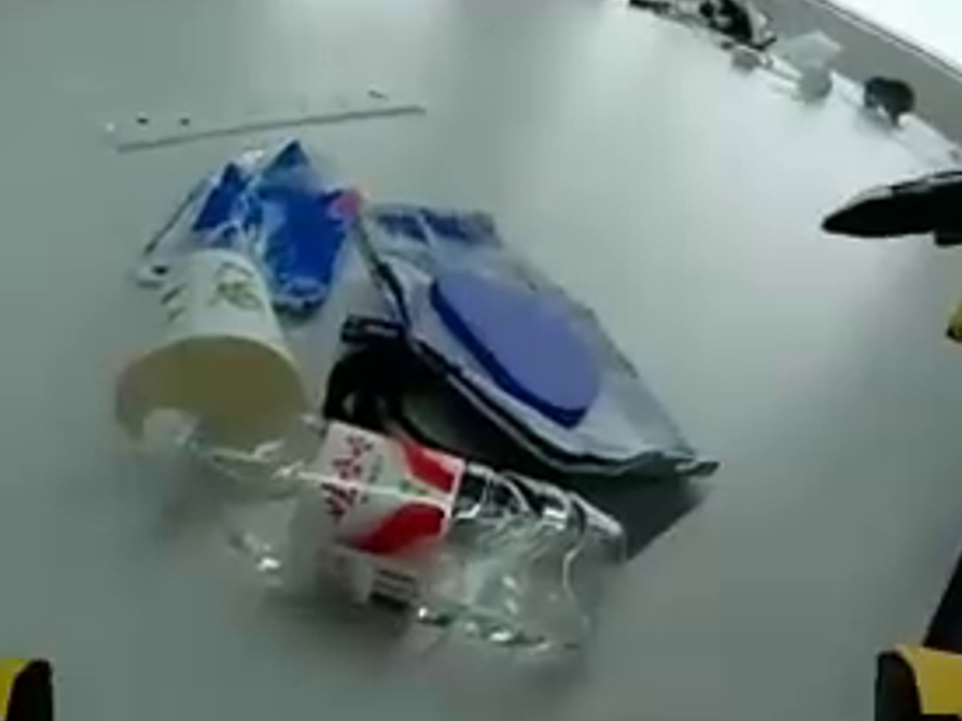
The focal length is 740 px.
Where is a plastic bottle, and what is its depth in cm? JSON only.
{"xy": [344, 509], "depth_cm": 23.1}
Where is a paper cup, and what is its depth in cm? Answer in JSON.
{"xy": [218, 369], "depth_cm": 26.2}
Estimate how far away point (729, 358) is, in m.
0.452
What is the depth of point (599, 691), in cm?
25.1
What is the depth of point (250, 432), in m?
0.274
